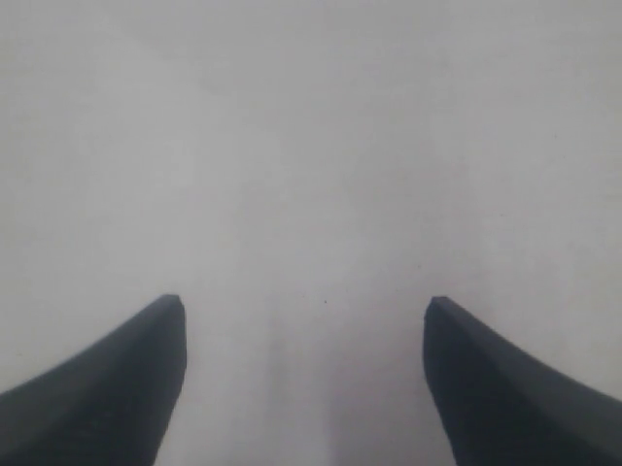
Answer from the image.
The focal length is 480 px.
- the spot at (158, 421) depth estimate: 0.10m
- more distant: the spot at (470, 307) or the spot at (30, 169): the spot at (30, 169)
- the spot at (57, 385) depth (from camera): 0.07m
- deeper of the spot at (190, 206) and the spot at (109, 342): the spot at (190, 206)
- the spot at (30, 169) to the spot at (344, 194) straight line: 0.17m
